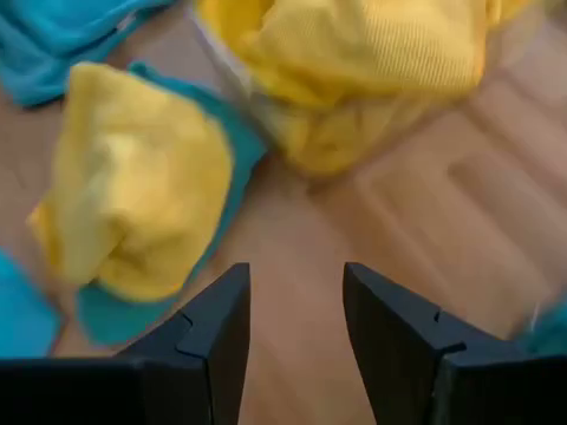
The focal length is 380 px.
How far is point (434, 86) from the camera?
204 mm

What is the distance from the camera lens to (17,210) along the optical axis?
30.0 cm

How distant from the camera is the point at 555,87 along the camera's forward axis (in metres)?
0.30

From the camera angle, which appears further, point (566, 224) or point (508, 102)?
point (508, 102)

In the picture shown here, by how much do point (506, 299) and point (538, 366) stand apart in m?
0.23

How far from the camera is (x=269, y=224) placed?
27.7cm

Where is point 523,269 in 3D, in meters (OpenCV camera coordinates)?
(0.153, 0.037, 0.250)

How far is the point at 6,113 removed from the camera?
340 mm

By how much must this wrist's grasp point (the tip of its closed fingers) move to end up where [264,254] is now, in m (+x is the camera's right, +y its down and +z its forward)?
(-0.019, 0.010, 0.159)

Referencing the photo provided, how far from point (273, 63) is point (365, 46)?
0.06 meters

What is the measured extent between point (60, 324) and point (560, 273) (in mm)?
334

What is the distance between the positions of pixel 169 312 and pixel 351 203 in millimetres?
148

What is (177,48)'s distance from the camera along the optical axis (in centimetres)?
35.0

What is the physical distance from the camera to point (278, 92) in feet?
0.80

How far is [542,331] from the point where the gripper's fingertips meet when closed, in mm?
149

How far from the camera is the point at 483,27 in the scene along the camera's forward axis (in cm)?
21.4

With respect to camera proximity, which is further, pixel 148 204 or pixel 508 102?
pixel 508 102

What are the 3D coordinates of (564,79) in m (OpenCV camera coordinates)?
(0.214, -0.102, 0.302)

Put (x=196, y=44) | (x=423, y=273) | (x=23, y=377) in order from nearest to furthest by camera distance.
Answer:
(x=23, y=377), (x=423, y=273), (x=196, y=44)

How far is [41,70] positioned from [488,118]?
38.0 centimetres

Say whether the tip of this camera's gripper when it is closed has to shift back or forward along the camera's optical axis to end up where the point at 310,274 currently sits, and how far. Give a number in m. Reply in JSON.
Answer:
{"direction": "forward", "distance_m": 0.151}

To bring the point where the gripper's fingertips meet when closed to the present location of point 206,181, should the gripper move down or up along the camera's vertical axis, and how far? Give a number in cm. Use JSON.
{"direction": "up", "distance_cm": 3.9}

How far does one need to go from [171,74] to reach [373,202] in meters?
0.21

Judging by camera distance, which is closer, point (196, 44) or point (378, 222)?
point (378, 222)

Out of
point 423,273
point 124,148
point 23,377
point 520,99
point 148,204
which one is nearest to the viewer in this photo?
point 23,377

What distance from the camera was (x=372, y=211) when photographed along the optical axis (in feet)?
0.90

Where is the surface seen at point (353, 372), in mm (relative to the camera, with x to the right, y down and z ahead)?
(43, 98, 235)
